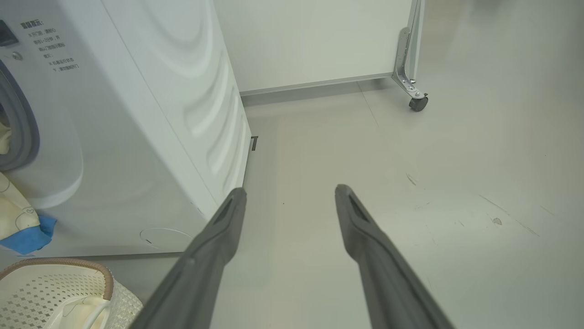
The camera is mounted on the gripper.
<question>Distance from camera to the point at (296,106) minus distance to the point at (254,310): what is it? Reply in plain English.</question>
<answer>Measured from the camera, the point at (296,106) sits behind the point at (254,310) by 516 mm.</answer>
<question>Find the distance between the point at (141,60) and the camera. Reply in plain English.</question>
<answer>The camera sees the point at (141,60) at a depth of 260 mm.</answer>
<question>Estimate the real-world distance between the point at (340,124) and the point at (141,60). Reply in plain English.</question>
<answer>The real-world distance between the point at (340,124) and the point at (141,60) is approximately 650 mm.</answer>
<question>Of the two, the point at (151,252) and the point at (78,164), which is closest to the camera? Reply in plain English.</question>
<answer>Out of the point at (151,252) and the point at (78,164), closest to the camera is the point at (78,164).</answer>
<question>How far do you reckon the point at (254,310) is from the point at (78,164)? Reply in plain English.</question>
<answer>Going straight from the point at (254,310) to the point at (78,164) covers 373 mm.</answer>
<question>The point at (340,124): less than 430 mm from camera? Reply YES or NO.</question>
<answer>NO</answer>
<question>At what distance from the camera does the point at (247,38) appear? Reply in plain English.</question>
<answer>The z-distance from the camera to the point at (247,38) is 781 mm.</answer>
<question>If I drew a straight line from the point at (247,38) to the point at (296,106), how long would it be? Reply in plain English.</question>
<answer>In the real scene, the point at (247,38) and the point at (296,106) are separated by 305 mm, point to point.</answer>
